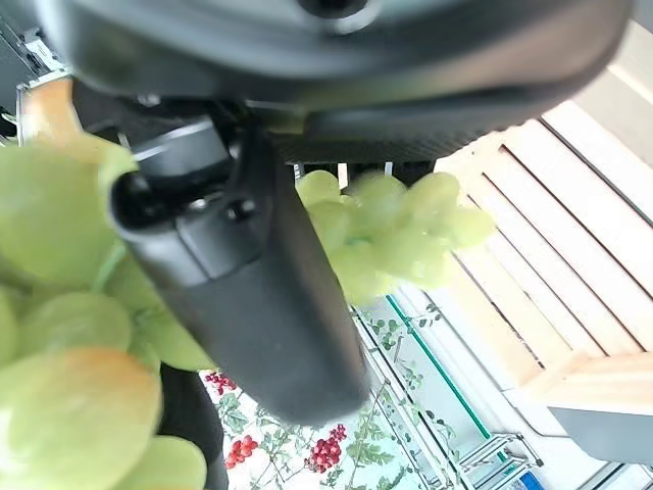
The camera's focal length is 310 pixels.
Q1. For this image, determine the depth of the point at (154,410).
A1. roughly 6.2 centimetres

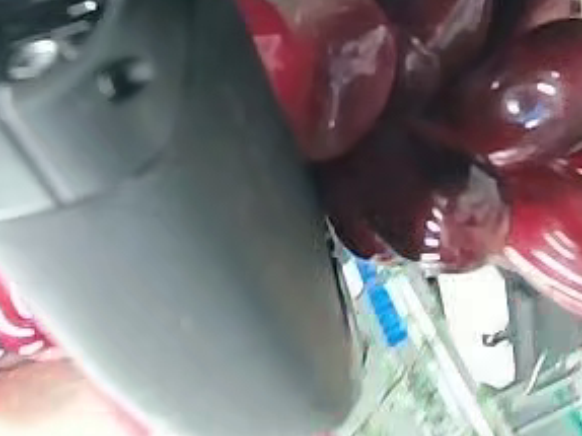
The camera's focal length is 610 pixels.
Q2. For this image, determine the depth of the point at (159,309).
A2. roughly 6.7 centimetres

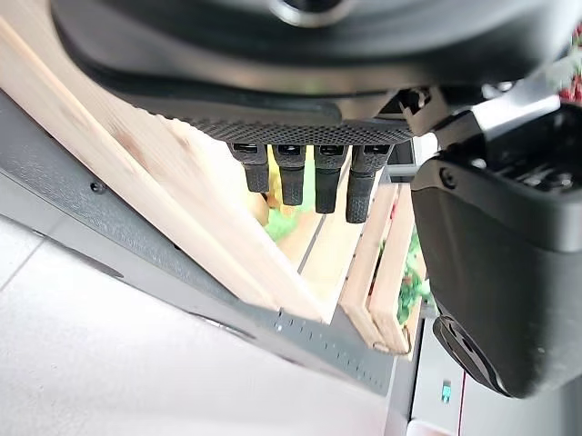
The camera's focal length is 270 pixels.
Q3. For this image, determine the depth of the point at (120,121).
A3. roughly 15.9 centimetres

